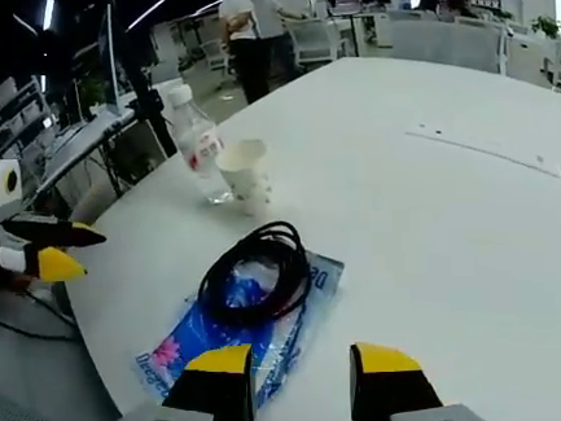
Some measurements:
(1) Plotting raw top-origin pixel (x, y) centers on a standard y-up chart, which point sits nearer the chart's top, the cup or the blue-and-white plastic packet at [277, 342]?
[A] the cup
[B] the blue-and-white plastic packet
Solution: B
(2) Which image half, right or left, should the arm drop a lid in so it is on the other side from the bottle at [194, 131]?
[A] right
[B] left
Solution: A
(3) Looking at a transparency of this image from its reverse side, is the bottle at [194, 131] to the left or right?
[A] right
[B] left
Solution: A
